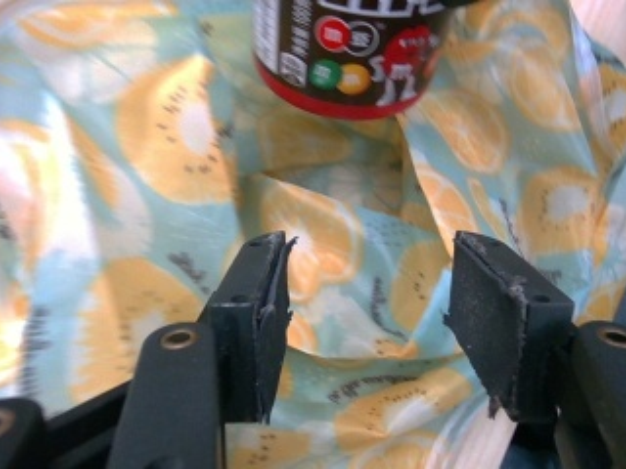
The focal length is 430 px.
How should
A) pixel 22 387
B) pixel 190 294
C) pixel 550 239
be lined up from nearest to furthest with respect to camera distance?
pixel 22 387, pixel 190 294, pixel 550 239

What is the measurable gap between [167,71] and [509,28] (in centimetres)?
14.0

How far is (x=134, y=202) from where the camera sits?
0.416 ft

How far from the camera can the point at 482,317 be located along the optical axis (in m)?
0.085

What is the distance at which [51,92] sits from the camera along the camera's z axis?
108 millimetres

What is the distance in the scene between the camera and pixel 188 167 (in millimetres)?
133

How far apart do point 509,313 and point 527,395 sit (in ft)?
0.048

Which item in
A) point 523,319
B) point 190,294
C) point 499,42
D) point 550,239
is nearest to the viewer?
point 523,319

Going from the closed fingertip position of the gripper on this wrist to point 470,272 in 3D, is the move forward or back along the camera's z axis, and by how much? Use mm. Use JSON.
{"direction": "back", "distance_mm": 24}

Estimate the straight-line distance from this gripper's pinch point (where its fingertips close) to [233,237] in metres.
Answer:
0.051

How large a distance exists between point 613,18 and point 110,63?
34.9 centimetres

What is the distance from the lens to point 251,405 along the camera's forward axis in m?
0.075

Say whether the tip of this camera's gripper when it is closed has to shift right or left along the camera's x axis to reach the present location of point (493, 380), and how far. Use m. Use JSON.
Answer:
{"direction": "right", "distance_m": 0.019}

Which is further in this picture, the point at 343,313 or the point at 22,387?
the point at 343,313

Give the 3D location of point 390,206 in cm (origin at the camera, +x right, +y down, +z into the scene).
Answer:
(3.6, -1.3, 19.7)

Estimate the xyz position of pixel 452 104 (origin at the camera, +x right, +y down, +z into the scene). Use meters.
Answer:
(0.062, -0.058, 0.185)

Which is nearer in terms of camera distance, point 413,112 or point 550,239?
point 550,239

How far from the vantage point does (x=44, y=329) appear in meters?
0.097

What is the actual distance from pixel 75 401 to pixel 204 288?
4.8cm

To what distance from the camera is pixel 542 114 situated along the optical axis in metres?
0.159

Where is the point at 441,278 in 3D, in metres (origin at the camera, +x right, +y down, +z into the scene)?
(0.046, 0.016, 0.152)

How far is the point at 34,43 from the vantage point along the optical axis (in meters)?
0.108

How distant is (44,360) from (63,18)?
0.085 metres

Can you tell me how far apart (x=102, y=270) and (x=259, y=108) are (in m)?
0.099

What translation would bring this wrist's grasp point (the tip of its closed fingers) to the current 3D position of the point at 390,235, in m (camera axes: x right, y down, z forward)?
(0.013, -0.007, 0.046)

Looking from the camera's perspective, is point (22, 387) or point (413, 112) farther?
point (413, 112)

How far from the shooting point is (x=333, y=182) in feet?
0.659
